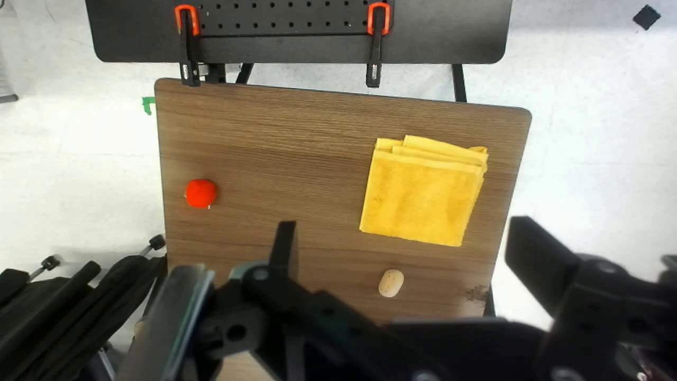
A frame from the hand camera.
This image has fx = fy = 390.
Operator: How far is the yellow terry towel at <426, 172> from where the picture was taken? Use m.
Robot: 0.665m
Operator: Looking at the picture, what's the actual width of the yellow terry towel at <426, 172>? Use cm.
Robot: 18.8cm
